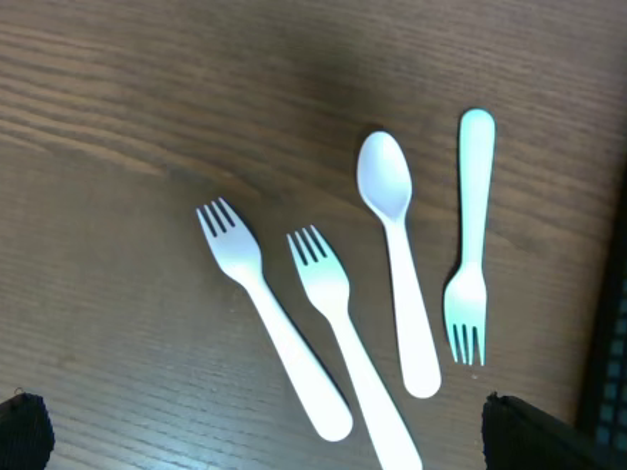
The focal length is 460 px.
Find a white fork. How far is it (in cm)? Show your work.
Position in the image: (465, 291)
Edge pixels: (462, 362), (474, 110)
Apparent size = sqrt((474 - 462)^2 + (362 - 110)^2) = 252 px
Physical size: about 15.9 cm
Distance = focal length * physical size / apparent size = 460 * 15.9 / 252 = 29.0 cm
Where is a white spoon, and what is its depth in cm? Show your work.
Position in the image: (382, 171)
Edge pixels: (374, 132), (427, 396)
Apparent size = sqrt((427 - 374)^2 + (396 - 132)^2) = 269 px
Physical size: about 16.2 cm
Distance = focal length * physical size / apparent size = 460 * 16.2 / 269 = 27.7 cm
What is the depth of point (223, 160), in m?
0.292
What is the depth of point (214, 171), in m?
0.291
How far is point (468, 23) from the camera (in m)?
0.310
